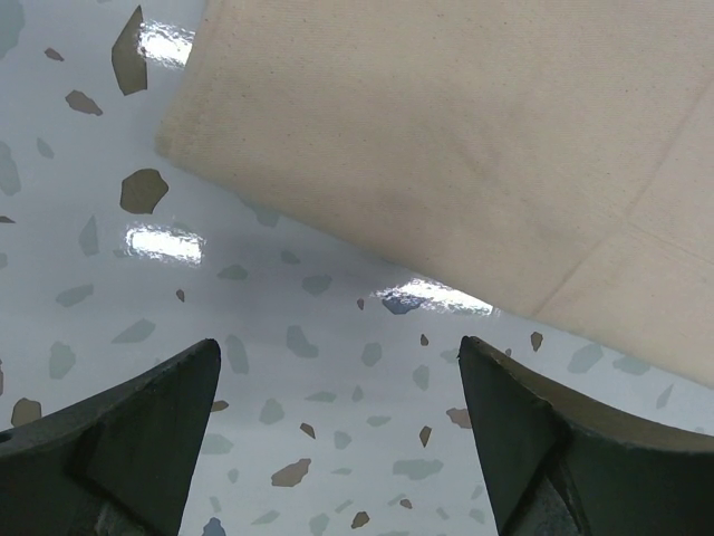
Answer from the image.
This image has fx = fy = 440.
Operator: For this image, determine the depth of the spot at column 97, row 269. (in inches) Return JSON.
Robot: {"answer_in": 6.5}
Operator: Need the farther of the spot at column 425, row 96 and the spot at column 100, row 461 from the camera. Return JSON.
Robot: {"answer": "spot at column 425, row 96"}
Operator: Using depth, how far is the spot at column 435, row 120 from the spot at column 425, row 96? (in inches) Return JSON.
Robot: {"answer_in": 0.4}
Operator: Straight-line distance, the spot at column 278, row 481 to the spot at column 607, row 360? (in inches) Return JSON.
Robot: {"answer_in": 6.8}
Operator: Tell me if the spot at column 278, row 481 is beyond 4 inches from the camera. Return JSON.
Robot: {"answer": true}
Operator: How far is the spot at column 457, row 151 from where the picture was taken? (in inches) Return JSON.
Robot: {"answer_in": 6.5}
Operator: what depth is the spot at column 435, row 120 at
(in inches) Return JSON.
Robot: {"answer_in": 6.4}
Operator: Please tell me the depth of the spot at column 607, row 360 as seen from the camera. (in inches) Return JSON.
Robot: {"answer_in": 8.3}
